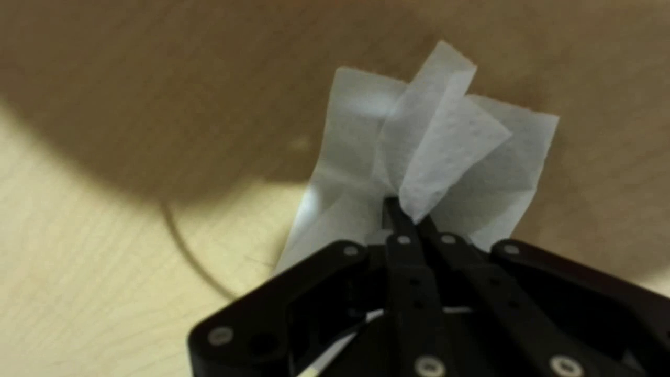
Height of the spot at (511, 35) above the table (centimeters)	0.0
